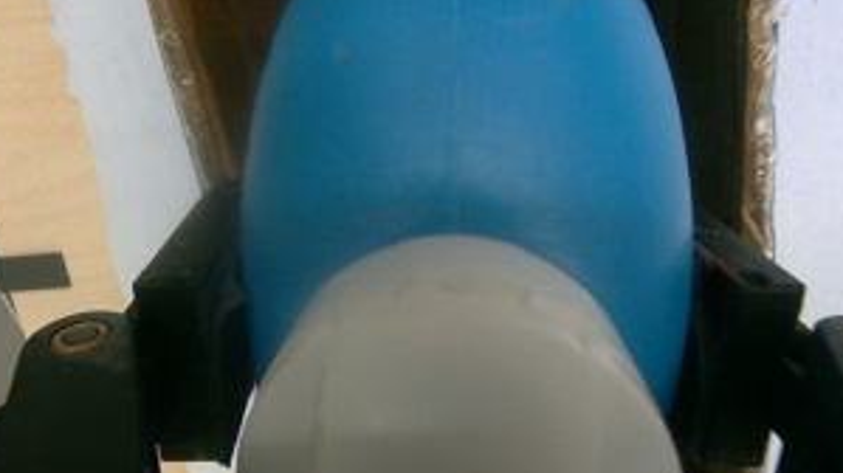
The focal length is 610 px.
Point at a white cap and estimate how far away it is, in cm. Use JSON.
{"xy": [455, 401], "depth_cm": 5.4}
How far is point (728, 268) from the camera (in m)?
0.08
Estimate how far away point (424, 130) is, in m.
0.07
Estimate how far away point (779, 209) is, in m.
0.26
